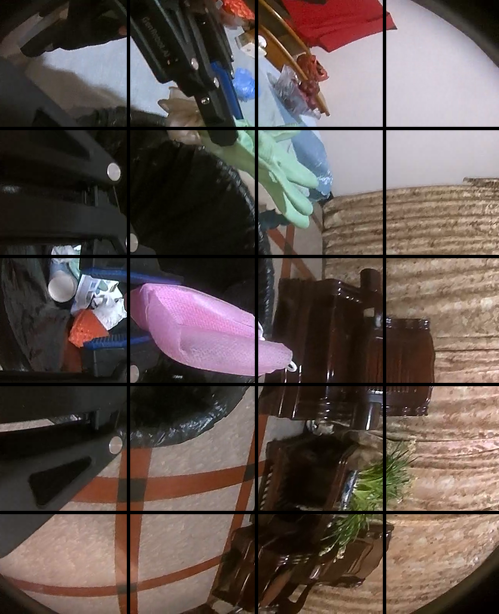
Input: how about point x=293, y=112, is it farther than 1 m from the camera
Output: no
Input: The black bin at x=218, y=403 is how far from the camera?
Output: 0.23 m
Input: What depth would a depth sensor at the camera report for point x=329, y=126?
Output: 1.53 m
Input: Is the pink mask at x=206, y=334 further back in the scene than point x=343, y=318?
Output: no
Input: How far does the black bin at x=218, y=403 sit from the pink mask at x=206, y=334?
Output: 0.16 m
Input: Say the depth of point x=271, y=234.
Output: 1.44 m
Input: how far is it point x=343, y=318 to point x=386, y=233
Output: 1.28 m
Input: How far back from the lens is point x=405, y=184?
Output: 1.83 m
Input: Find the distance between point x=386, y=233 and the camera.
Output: 1.89 m
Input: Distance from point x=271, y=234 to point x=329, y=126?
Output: 1.31 m
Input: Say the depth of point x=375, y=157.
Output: 1.68 m
